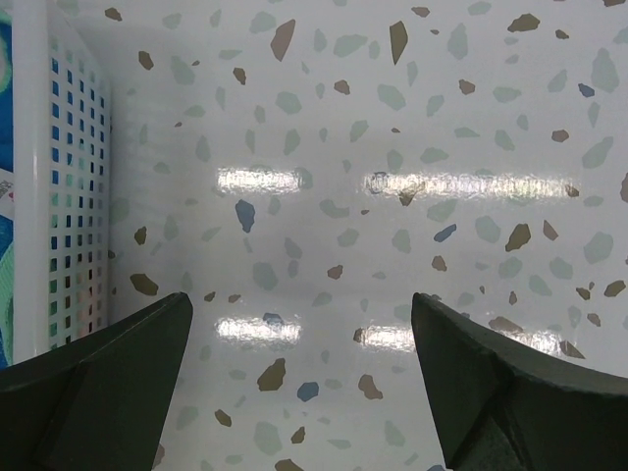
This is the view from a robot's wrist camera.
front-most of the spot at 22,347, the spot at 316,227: spot at 22,347
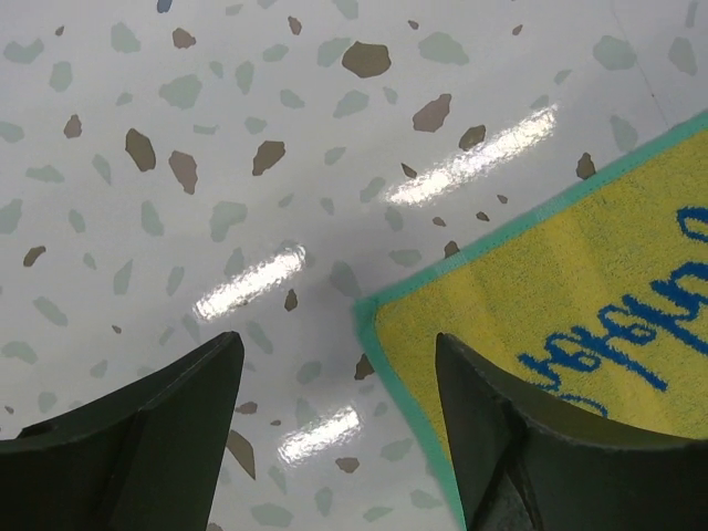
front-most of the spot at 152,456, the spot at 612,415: spot at 152,456
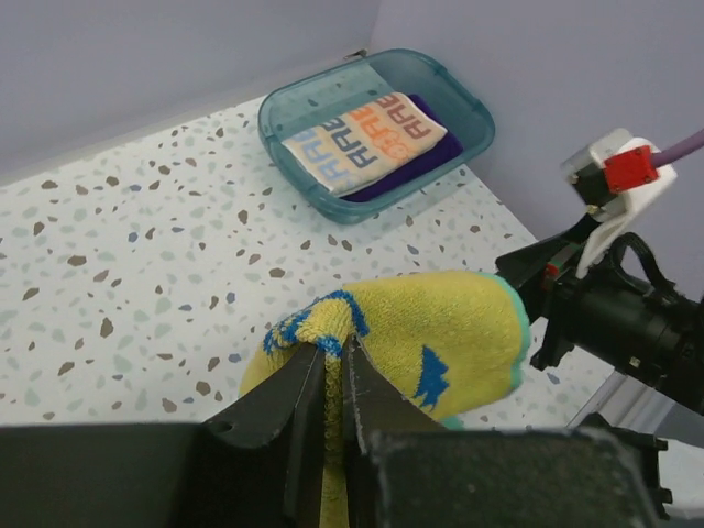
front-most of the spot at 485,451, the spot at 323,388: spot at 485,451
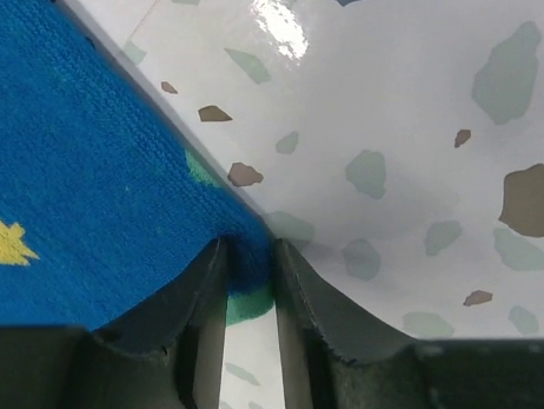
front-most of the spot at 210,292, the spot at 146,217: spot at 210,292
